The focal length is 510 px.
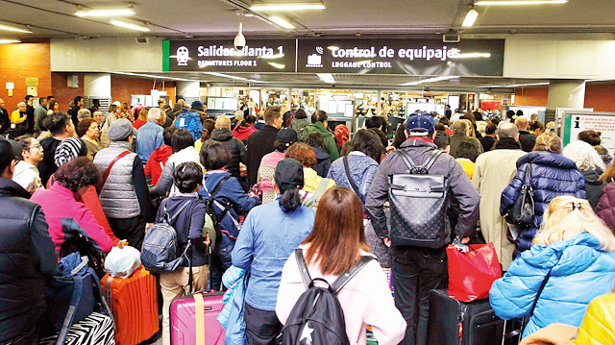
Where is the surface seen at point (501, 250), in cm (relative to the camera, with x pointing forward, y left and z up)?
(458, -173, -70)

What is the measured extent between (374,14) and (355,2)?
0.90m

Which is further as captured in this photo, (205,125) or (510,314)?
(205,125)

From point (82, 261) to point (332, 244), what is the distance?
1.97 m

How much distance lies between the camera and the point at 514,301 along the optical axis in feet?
9.42

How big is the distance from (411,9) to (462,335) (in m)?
5.13

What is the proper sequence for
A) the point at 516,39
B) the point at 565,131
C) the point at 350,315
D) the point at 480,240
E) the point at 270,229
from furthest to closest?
the point at 516,39
the point at 565,131
the point at 480,240
the point at 270,229
the point at 350,315

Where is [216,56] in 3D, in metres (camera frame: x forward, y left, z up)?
(10.29, 1.82, 2.34)

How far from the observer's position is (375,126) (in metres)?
7.51

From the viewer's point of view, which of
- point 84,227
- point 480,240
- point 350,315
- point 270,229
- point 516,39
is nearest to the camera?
point 350,315

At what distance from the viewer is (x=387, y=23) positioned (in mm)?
8656

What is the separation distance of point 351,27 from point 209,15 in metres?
2.48

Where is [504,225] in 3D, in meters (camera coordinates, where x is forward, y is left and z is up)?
(4.61, -1.78, -0.48)

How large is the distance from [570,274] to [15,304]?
2.87 metres

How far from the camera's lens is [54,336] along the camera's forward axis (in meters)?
3.13

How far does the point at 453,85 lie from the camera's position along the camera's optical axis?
1520cm

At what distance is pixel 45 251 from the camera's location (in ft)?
8.90

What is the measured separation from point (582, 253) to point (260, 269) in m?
1.71

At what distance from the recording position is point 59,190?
11.8 feet

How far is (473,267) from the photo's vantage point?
3.60m

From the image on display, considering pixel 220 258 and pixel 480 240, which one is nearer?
pixel 220 258

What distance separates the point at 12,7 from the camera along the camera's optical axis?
8641mm

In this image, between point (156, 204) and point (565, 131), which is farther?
point (565, 131)
